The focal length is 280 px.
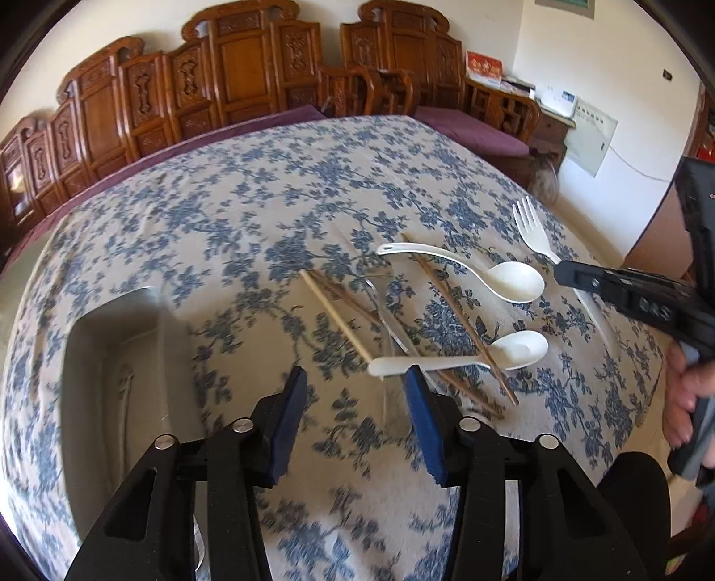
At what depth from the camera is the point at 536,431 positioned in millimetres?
169

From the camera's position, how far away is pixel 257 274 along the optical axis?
254 millimetres

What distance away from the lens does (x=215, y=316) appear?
22.3 cm

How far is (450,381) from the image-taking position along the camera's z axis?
0.195m

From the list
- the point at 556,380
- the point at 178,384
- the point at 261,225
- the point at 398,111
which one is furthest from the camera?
the point at 398,111

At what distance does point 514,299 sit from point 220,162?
51.4 cm

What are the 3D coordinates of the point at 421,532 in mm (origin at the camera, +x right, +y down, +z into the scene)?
(42, 149, 130)

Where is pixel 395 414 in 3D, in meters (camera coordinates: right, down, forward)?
(0.027, 0.077, 0.181)

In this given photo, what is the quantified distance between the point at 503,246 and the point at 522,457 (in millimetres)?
291

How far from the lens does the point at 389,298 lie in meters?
0.242

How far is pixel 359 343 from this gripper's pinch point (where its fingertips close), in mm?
78

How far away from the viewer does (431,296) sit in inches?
9.69

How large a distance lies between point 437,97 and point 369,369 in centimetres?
154.3

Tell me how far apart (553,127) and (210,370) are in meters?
1.775

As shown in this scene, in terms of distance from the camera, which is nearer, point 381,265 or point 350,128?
point 381,265

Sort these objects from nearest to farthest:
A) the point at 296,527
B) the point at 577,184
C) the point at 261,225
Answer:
the point at 296,527
the point at 261,225
the point at 577,184

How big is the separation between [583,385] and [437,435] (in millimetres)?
226

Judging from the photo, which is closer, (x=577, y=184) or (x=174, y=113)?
(x=174, y=113)

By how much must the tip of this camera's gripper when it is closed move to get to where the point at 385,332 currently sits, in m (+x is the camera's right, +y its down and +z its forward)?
(0.024, -0.012, 0.091)

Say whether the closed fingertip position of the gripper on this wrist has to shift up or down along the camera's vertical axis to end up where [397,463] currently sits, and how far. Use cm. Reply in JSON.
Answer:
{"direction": "down", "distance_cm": 7.2}

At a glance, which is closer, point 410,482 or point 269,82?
point 410,482

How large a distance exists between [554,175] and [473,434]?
1.863 metres

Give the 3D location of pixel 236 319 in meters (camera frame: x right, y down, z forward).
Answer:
(-0.105, 0.013, 0.223)

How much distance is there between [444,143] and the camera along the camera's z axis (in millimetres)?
497

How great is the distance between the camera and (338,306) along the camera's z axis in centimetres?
23.5

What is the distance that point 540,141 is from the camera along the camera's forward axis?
1043mm

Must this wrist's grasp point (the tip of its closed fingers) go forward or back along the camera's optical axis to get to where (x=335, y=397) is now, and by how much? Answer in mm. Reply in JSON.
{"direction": "forward", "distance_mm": 57}
